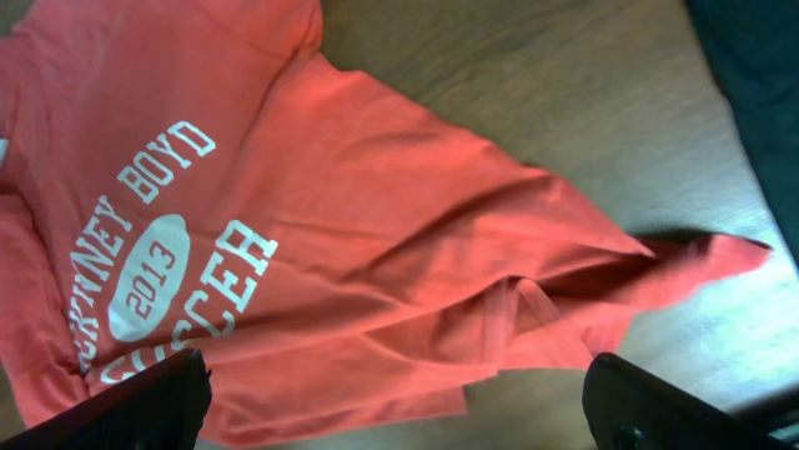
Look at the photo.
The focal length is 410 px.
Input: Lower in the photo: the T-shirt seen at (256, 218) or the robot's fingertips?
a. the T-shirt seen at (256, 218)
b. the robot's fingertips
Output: b. the robot's fingertips
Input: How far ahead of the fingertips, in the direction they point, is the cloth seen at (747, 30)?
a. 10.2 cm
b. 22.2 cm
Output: b. 22.2 cm
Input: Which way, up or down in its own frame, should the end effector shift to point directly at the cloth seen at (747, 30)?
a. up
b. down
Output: a. up
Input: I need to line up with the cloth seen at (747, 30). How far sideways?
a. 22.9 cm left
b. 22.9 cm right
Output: b. 22.9 cm right
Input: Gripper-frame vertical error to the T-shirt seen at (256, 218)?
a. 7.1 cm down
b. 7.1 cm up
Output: a. 7.1 cm down
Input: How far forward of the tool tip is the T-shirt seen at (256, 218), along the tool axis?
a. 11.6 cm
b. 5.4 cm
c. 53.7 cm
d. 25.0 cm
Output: d. 25.0 cm
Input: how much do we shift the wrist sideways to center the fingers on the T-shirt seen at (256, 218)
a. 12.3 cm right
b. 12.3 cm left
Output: b. 12.3 cm left
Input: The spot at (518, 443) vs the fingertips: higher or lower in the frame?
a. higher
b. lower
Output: b. lower
